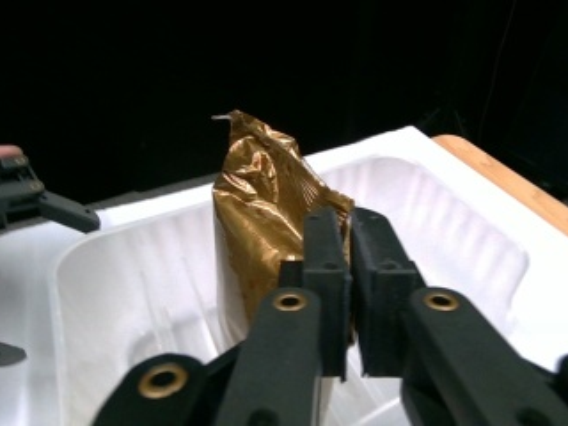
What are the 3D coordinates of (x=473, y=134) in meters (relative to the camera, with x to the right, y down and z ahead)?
(0.686, -0.287, 1.353)

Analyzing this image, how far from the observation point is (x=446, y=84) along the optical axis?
1246 millimetres

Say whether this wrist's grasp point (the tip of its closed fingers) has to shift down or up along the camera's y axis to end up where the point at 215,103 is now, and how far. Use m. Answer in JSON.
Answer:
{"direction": "up", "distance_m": 0.310}

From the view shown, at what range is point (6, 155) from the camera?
26.2 cm

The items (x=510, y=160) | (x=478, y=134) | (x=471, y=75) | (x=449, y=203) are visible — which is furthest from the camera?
(x=510, y=160)

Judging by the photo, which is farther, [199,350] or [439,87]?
[439,87]

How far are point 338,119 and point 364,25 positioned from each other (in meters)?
0.299

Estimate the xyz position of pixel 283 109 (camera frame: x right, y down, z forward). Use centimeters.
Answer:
(-0.1, -31.7, 118.0)

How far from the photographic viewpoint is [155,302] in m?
0.261

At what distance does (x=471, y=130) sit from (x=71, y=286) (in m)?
1.432

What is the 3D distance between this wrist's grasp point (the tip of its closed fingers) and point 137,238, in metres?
0.157

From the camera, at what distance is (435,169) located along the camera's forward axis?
0.416m

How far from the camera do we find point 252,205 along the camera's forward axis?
140 millimetres

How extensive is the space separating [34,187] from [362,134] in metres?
1.225

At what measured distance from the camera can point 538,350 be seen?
0.841ft

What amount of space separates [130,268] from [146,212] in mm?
144

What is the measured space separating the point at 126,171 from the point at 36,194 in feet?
2.915

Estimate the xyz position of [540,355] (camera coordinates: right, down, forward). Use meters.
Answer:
(0.177, 0.099, 0.253)

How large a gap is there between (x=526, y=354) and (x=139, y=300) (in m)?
0.263

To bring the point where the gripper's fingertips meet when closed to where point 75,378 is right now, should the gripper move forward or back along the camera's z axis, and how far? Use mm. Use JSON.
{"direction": "forward", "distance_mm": 53}

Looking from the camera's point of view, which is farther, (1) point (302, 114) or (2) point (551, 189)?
(2) point (551, 189)

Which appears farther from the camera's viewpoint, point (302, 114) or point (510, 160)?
point (510, 160)

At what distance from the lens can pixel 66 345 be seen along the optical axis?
0.563 ft

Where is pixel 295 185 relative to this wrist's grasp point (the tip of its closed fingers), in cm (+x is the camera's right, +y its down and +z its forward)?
(-1.2, -1.7, 3.2)

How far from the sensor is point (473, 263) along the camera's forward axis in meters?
0.237

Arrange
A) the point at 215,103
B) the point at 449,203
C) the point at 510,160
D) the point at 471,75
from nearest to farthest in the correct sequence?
the point at 449,203 < the point at 215,103 < the point at 471,75 < the point at 510,160

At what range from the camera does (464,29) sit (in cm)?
110.9
